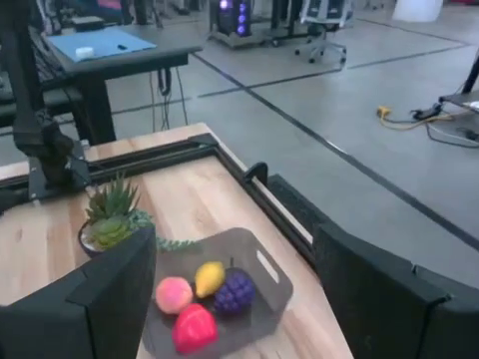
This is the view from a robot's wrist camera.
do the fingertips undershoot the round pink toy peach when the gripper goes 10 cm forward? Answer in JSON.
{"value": true}

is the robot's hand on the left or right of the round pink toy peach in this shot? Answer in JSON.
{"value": "right"}

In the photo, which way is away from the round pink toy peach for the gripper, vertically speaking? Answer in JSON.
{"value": "up"}

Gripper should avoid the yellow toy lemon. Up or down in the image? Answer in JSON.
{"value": "up"}

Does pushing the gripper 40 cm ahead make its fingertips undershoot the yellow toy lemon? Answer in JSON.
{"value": false}

